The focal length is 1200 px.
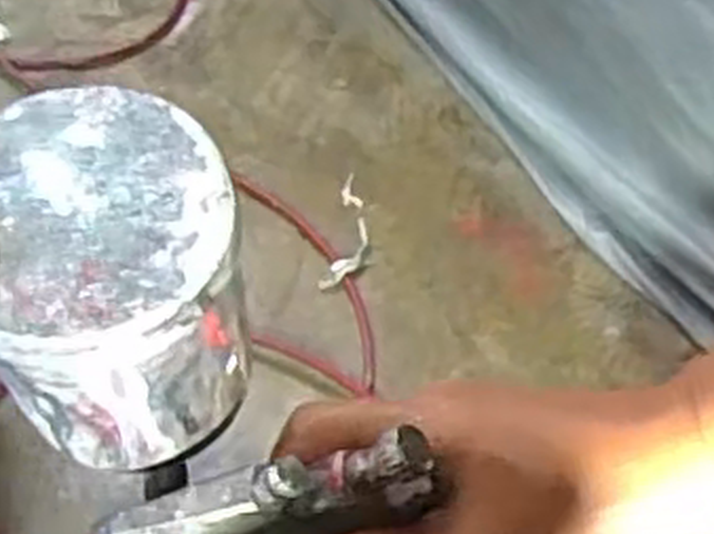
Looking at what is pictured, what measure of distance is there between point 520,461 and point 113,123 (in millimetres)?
150

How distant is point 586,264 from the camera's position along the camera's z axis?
4.977 ft

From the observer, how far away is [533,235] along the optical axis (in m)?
1.547

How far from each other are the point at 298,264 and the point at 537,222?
0.317 meters

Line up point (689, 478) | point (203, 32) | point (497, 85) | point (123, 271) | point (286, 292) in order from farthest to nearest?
point (203, 32)
point (497, 85)
point (286, 292)
point (689, 478)
point (123, 271)

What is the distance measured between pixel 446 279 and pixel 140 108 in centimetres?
117.5

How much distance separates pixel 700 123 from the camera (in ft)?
4.283

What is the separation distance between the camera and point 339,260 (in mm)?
1507

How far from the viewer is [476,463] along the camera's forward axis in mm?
352

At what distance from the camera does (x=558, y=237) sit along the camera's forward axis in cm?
154.9

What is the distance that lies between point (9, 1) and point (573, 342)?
1.039 meters

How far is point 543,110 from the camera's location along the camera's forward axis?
1.566 meters

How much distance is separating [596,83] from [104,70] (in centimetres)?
76.8

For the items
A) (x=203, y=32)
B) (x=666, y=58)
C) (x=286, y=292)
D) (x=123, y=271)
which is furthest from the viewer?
(x=203, y=32)

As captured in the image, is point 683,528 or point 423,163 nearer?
point 683,528

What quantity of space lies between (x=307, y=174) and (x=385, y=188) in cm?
10.8

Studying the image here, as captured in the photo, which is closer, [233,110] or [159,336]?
[159,336]

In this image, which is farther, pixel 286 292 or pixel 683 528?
pixel 286 292

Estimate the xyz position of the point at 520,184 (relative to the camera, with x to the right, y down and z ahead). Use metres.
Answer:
(0.219, -0.110, 1.612)

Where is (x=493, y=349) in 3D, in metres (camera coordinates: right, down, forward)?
(0.163, 0.099, 1.435)

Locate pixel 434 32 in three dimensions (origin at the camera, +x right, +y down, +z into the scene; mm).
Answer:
(113, -342, 1772)

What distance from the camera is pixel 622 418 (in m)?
0.357

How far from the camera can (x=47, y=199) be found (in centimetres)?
30.4
